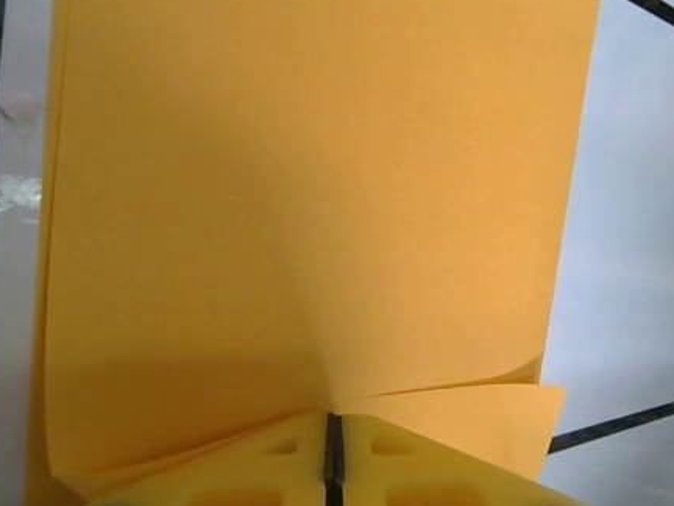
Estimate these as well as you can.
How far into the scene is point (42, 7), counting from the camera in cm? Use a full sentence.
From the lens, point (42, 7) is about 6.2 cm away.

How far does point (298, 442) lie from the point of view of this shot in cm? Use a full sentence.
In this image, the depth of point (298, 442) is roughly 8.1 cm.

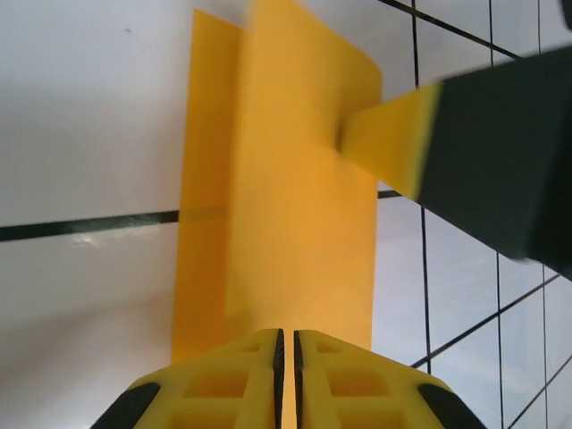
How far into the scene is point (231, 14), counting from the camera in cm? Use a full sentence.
From the lens, point (231, 14) is about 12.8 cm away.

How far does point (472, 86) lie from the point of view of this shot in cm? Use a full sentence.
In this image, the depth of point (472, 86) is roughly 9.7 cm.

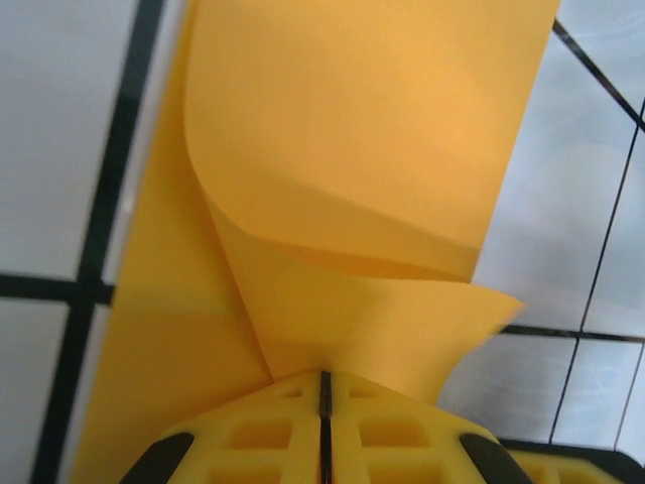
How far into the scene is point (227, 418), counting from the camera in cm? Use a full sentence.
From the lens, point (227, 418) is about 6.9 cm away.

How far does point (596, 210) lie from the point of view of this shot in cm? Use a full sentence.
In this image, the depth of point (596, 210) is roughly 16.9 cm.

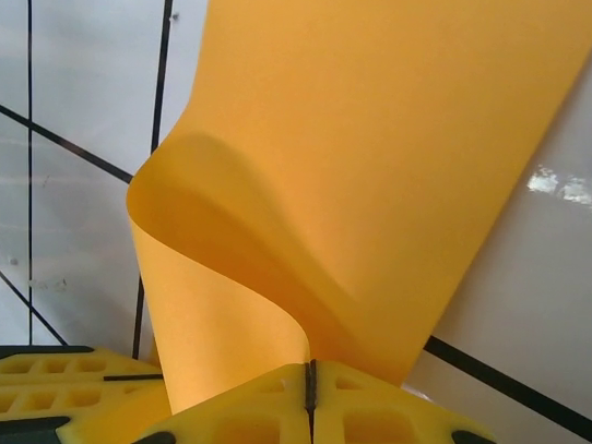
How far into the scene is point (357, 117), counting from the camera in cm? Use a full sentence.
From the lens, point (357, 117) is about 9.3 cm away.

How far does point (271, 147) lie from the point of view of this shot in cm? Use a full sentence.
In this image, the depth of point (271, 147) is roughly 10.8 cm.

